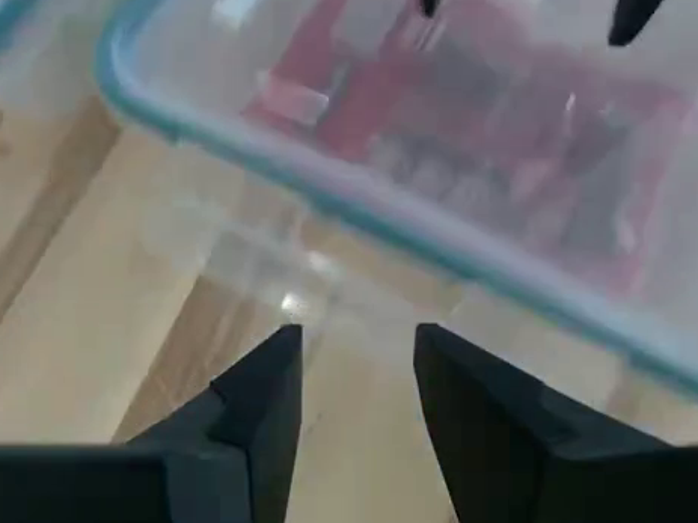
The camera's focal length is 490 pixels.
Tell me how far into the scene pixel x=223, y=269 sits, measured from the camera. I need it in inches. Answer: roughly 8.3in
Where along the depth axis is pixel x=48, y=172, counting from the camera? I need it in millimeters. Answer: roughly 219mm
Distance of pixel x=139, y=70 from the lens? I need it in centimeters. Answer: roughly 23.4cm
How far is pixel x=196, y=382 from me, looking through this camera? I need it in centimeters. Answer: roughly 19.7cm
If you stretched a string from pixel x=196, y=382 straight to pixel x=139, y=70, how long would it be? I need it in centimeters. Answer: roughly 15.4cm
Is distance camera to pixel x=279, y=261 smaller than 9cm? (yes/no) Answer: no
